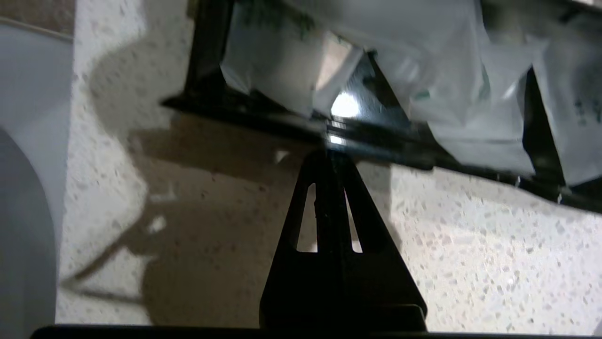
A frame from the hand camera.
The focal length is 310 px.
(1) Please report the distance between the lens and the surface at (158, 217). Answer in a sentence.
Solution: That's 15.8 centimeters.
(2) Is it the case that the surface at (302, 60) is closer to the camera than the surface at (551, 325)?
Solution: Yes
(3) Between the surface at (280, 77) and the surface at (158, 217), what's the distance? Tell me briefly.
Solution: Looks like 9.6 centimeters.
(4) Between the surface at (436, 278) and the surface at (437, 199), how far is it? Tell me briefly.
Solution: ~4.8 centimeters
(5) Give an estimate of the distance between the surface at (314, 106) and the surface at (551, 325). Answer in a sentence.
Solution: The distance is about 19.7 centimeters.
